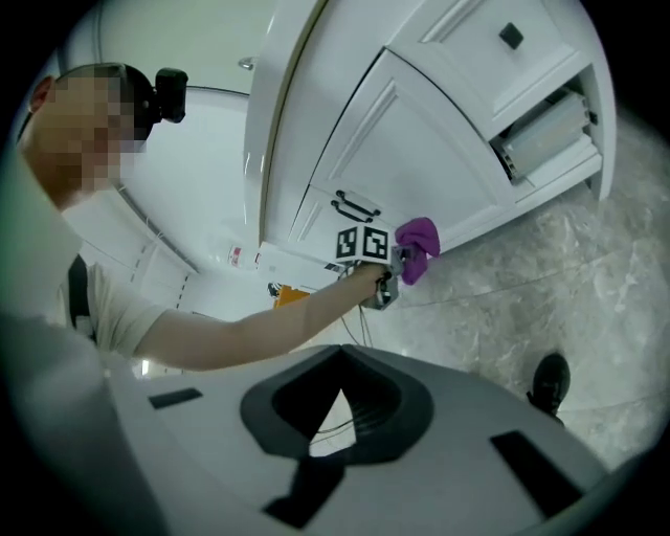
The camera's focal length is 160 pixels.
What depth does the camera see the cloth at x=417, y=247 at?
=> About 34 cm.
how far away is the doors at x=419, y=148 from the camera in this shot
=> About 23 cm.
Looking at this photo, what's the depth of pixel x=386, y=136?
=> About 22 cm.
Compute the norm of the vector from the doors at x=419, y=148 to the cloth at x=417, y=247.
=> About 21 cm.
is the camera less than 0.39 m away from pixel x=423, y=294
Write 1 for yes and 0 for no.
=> 0
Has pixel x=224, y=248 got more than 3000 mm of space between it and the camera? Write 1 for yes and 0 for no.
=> 0
